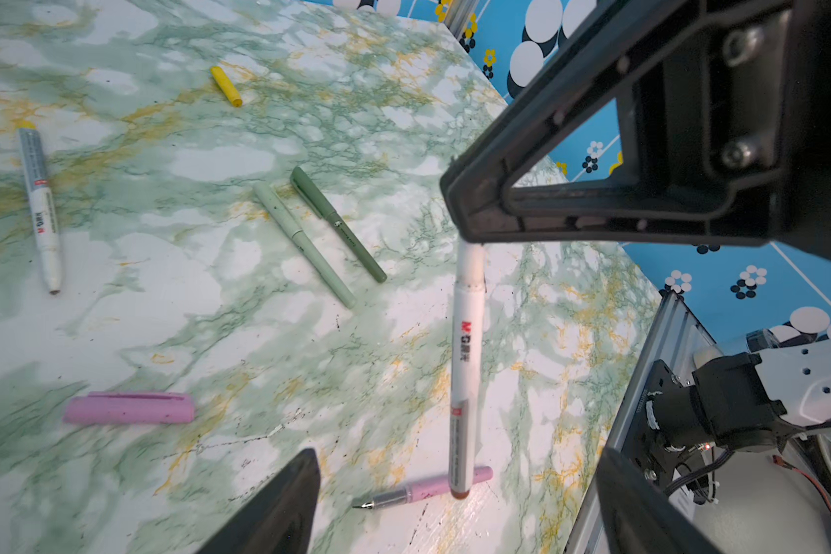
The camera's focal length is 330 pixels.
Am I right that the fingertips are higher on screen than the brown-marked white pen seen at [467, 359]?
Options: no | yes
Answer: no
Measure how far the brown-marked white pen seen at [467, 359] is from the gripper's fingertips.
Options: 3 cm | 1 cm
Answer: 3 cm
